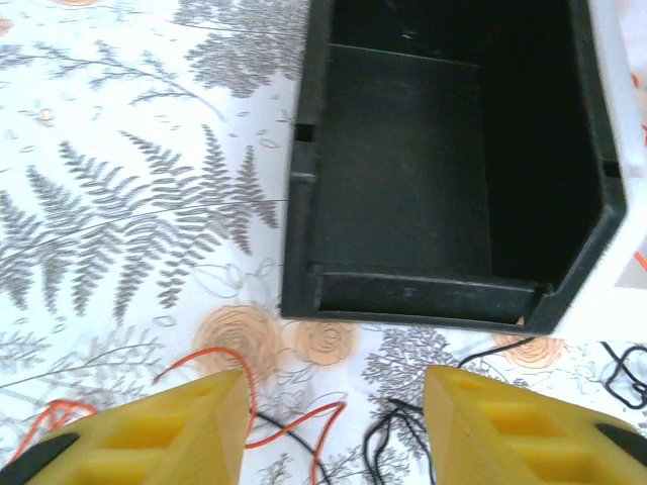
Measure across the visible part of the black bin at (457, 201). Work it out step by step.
True size ~ 11.8 cm
Edge pixels: (293, 150), (618, 170)
Apparent size = sqrt((618 - 293)**2 + (170 - 150)**2) = 326 px
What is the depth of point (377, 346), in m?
0.192
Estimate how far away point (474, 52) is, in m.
0.238
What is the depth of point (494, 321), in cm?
16.8
